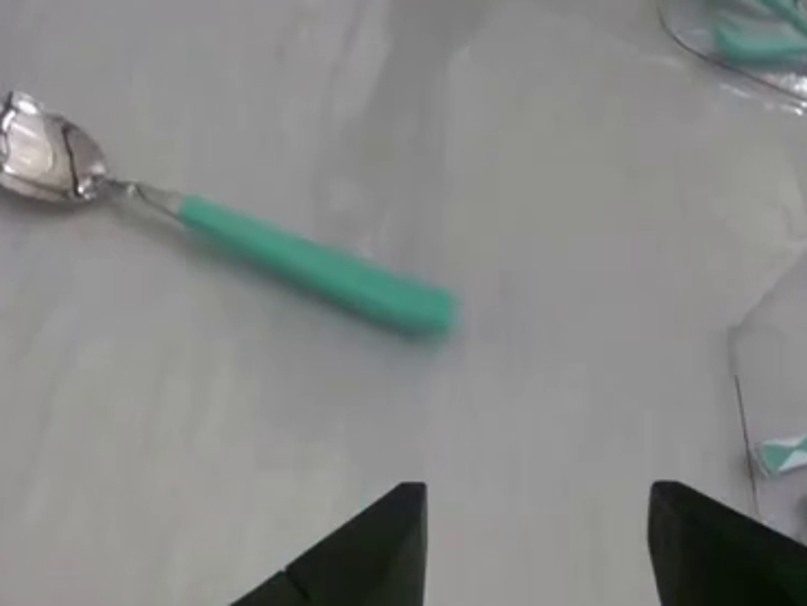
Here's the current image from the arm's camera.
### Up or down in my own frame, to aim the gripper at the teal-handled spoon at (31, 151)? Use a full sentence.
In gripper coordinates, pointing straight at the teal-handled spoon at (31, 151) requires the gripper to move up.

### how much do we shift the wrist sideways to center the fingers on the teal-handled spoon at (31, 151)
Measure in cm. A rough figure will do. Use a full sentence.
For the fingers to line up with the teal-handled spoon at (31, 151), the hand should shift 16 centimeters left.

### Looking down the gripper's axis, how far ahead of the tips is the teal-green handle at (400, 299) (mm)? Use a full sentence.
The teal-green handle at (400, 299) lies ahead of the gripper tips, along the gripper axis, by 172 millimeters.

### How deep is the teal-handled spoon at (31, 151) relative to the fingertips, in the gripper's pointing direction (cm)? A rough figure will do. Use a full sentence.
Moving straight along its axis, the tool tip reaches the level of the teal-handled spoon at (31, 151) after 16 centimeters.

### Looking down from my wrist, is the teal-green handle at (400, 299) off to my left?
yes

